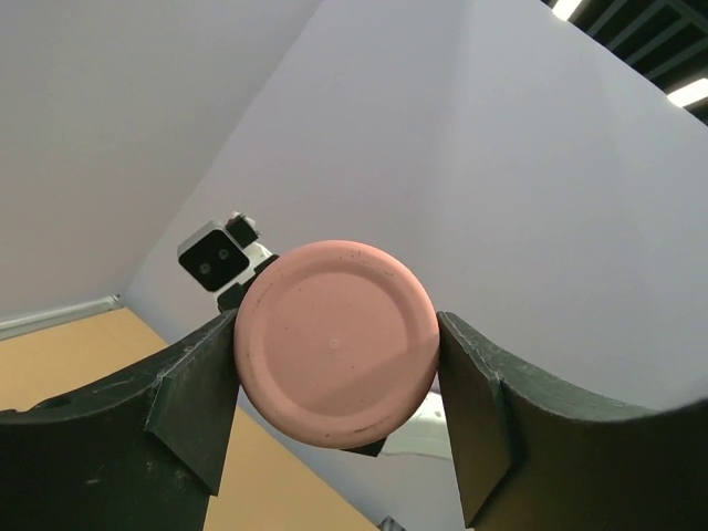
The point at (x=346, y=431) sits 4.8 in from the camera.
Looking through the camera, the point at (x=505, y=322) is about 31.8 in away.
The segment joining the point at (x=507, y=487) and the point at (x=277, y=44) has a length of 33.8 in.
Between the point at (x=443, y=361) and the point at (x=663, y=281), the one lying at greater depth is the point at (x=663, y=281).
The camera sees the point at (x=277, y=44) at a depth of 31.0 in.
